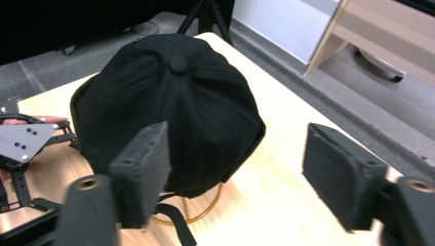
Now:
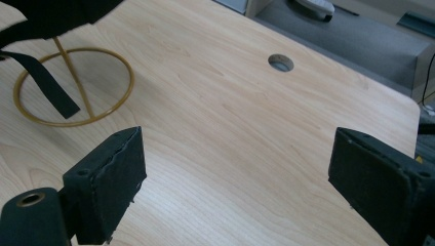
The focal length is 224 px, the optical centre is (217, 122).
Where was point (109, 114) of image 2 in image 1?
[201, 217]
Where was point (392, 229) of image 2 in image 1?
on the gripper
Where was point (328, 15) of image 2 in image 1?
[398, 76]
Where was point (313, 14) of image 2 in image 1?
[381, 73]
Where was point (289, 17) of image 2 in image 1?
[354, 73]
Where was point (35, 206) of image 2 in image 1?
on the gripper
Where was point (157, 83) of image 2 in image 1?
[243, 189]
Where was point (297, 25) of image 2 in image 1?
[361, 82]
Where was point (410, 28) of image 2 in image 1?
out of view
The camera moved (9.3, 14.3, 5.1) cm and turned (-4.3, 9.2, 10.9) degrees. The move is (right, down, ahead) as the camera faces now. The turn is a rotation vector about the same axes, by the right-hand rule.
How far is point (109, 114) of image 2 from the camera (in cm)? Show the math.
Same point in image 1: (201, 217)
Lens distortion: small
Without the rotation = (201, 217) rotated by (4.3, -9.2, -10.9) degrees = (182, 204)
Parallax in y = 204 - 114 = 90 px
Pixels from centre = 204 - 122 = 82 px
Depth = (focal length * move down - pixels from centre * move ahead) / parallax = (224 * 14.3 - 82 * 5.1) / 90 = (3203.2 - 418.2) / 90 = 2785 / 90 = 30.9 cm
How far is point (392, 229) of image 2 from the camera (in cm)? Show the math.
Same point in image 1: it moves with the camera, so can't triangulate
Estimated depth: about 6.4 cm
